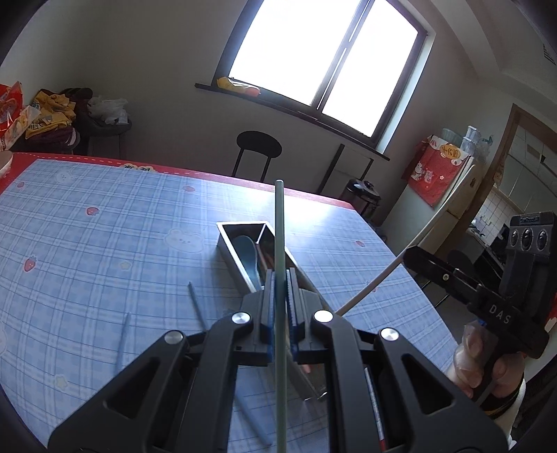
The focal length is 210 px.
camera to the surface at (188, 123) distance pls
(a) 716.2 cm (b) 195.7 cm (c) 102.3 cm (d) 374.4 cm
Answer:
c
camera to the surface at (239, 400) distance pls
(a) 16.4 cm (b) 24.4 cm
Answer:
a
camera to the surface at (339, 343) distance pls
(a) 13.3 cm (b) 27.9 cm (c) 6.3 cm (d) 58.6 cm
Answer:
c
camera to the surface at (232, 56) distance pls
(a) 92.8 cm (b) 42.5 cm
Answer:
a
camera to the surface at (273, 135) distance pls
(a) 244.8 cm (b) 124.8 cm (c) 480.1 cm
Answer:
b
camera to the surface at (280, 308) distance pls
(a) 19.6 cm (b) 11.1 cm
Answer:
b
